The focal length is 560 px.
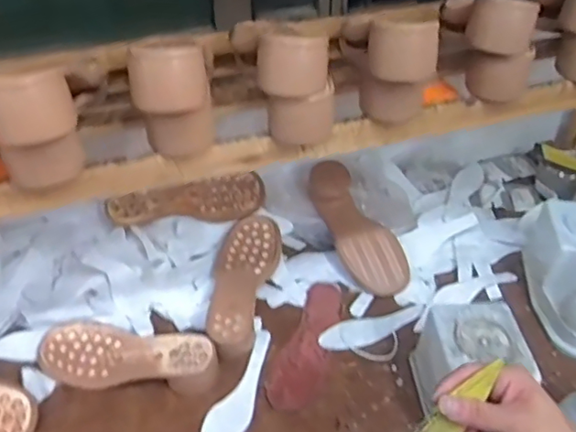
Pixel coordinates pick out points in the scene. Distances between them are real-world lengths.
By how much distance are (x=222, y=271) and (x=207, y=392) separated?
0.191m

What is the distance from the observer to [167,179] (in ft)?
1.791

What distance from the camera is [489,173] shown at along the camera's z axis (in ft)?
3.254

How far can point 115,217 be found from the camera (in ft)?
2.693

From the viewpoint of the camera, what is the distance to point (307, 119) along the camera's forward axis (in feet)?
1.754

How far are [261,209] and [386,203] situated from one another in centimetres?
20.3

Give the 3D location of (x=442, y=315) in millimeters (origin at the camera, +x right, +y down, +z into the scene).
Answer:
(179, 115, 644)

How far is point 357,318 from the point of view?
773 mm

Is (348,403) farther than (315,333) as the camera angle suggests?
No

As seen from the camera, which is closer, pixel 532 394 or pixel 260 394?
pixel 532 394

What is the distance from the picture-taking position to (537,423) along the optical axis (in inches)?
16.95

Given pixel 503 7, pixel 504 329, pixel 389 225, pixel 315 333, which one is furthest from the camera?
pixel 389 225

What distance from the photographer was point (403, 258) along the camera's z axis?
820mm

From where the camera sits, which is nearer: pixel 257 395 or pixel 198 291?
pixel 257 395

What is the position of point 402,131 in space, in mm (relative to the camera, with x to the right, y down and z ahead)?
(120, -89, 584)

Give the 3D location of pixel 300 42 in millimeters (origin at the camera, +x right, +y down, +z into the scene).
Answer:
(11, -153, 490)

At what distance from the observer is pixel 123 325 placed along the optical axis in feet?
2.499

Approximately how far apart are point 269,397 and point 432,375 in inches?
7.92

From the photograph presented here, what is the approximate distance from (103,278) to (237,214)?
0.222 m

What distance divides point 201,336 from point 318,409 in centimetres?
17.4

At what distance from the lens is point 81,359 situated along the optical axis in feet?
2.409

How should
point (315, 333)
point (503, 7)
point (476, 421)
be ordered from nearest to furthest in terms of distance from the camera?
1. point (476, 421)
2. point (503, 7)
3. point (315, 333)

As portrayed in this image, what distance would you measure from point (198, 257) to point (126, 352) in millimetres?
193
